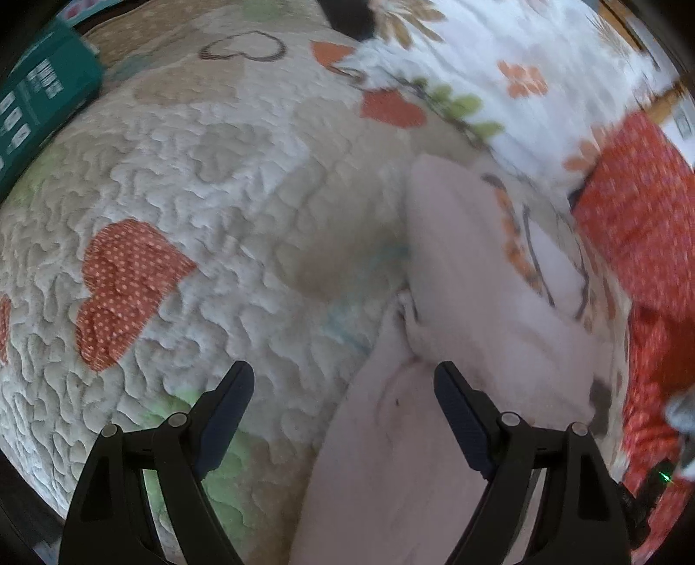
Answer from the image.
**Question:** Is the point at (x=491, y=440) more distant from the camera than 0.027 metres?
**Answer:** yes

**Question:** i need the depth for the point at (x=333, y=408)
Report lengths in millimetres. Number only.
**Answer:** 145

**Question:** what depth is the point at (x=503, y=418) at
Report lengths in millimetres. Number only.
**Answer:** 69

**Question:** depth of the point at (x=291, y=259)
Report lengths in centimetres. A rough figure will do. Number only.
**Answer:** 17

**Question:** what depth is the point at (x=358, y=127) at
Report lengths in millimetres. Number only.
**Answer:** 225

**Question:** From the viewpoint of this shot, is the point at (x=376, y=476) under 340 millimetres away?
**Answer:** yes

